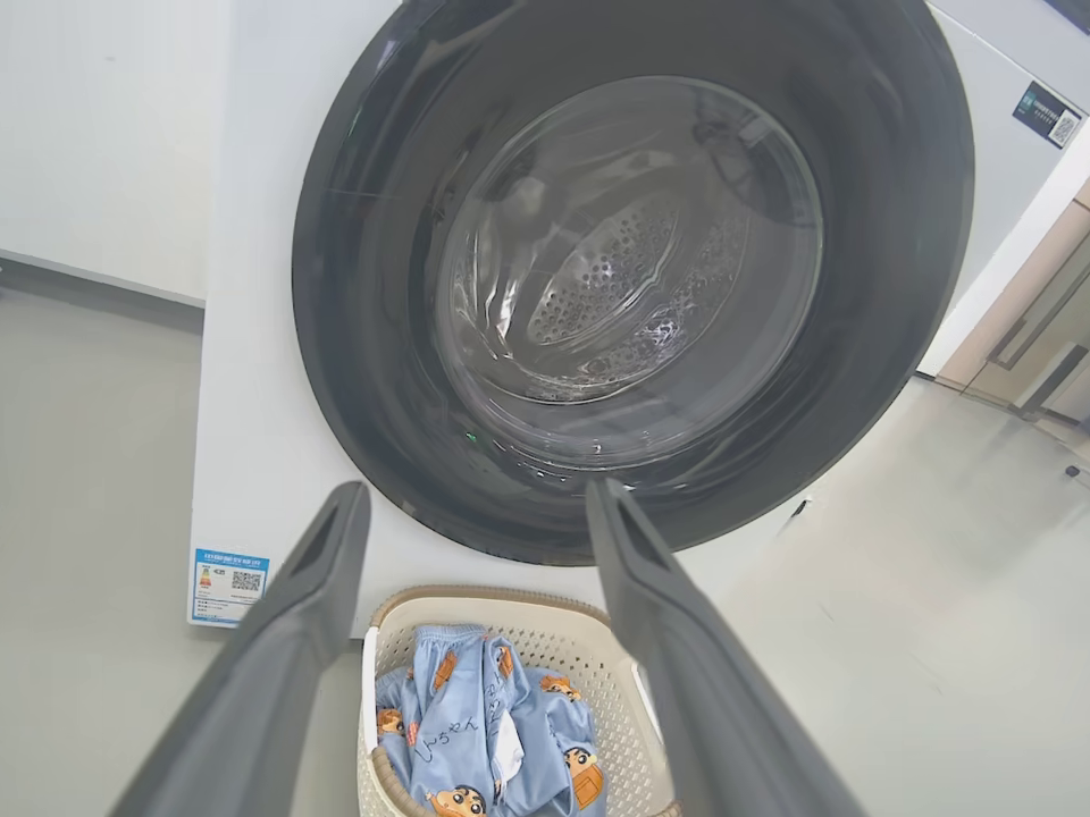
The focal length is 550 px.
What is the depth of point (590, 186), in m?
0.399
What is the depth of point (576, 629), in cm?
58.9
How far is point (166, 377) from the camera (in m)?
0.836
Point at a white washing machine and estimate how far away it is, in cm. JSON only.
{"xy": [594, 217], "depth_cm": 41.9}
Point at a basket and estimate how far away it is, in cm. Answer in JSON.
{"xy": [559, 631], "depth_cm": 59.1}
